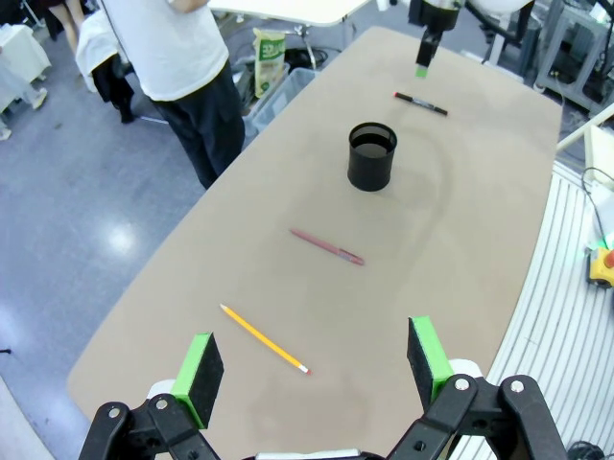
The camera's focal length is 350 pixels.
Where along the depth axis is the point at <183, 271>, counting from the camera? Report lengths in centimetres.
60 centimetres
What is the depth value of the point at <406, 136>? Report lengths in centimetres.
69 centimetres
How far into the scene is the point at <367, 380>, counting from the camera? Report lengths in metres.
0.49 metres
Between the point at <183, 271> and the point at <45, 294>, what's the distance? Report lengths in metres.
1.70 metres
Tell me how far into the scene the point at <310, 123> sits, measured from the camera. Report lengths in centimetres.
73 centimetres
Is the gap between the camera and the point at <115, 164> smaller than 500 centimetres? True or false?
true
